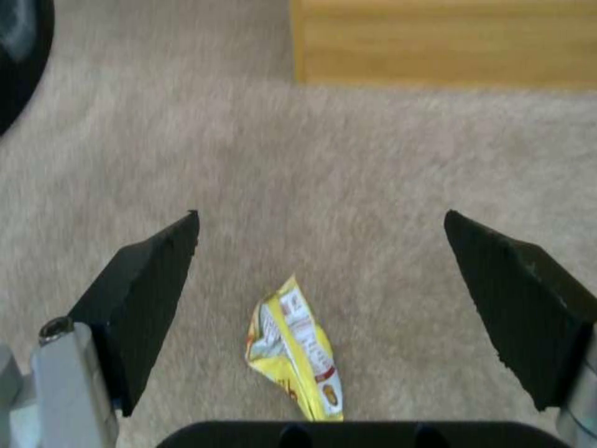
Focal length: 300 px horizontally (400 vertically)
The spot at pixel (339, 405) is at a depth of 9.8 inches.
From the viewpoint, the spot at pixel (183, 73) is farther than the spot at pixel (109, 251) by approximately 5.8 inches.
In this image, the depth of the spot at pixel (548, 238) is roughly 12.2 inches.
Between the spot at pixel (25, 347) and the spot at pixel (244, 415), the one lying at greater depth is the spot at pixel (25, 347).
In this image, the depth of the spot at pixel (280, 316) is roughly 10.4 inches.
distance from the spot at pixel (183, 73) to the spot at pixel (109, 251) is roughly 10.1 inches
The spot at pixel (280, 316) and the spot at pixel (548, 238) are 11.1 inches apart.
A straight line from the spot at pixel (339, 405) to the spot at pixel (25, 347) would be 12.3 inches long.
